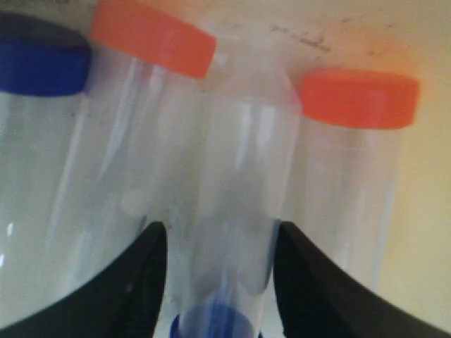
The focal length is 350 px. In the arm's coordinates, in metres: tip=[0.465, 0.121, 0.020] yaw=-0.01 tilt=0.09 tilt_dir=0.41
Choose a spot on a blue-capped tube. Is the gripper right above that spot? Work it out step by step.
Blue-capped tube: pixel (236, 212)
Where the gripper would land: (222, 247)
Gap right in the image ≈ 0.004 m
Gap up in the image ≈ 0.014 m
Image right, in the arm's axes = (cos(yaw), sin(yaw)) = (cos(-0.01), sin(-0.01)) = (1.000, -0.010)
Image up, in the arm's axes = (-sin(yaw), cos(yaw)) = (0.010, 1.000)
Move = gap right * image right + gap up * image up = 0.004 * (1.000, -0.010) + 0.014 * (0.010, 1.000) = (0.004, 0.014) m
Target = tip + move = (0.465, 0.121) + (0.004, 0.014) = (0.469, 0.135) m
Length of the move = sqrt(0.004^2 + 0.014^2) = 0.015 m
Lined up (within 0.02 m)? 0.015 < 0.02, so yes
